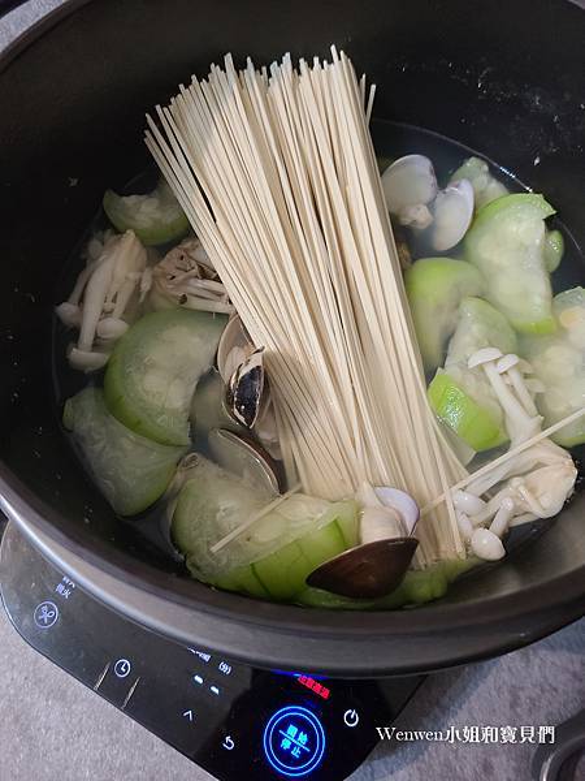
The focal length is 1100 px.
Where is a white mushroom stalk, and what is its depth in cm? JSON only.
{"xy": [515, 475], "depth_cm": 44.4}
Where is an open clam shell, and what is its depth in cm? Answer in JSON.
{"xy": [246, 389], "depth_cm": 42.6}
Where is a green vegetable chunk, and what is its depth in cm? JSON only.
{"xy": [263, 540], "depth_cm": 40.9}
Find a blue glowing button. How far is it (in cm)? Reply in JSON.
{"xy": [294, 741], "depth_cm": 39.9}
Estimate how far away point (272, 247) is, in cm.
45.8
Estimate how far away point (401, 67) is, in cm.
51.7
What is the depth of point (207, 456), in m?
0.45
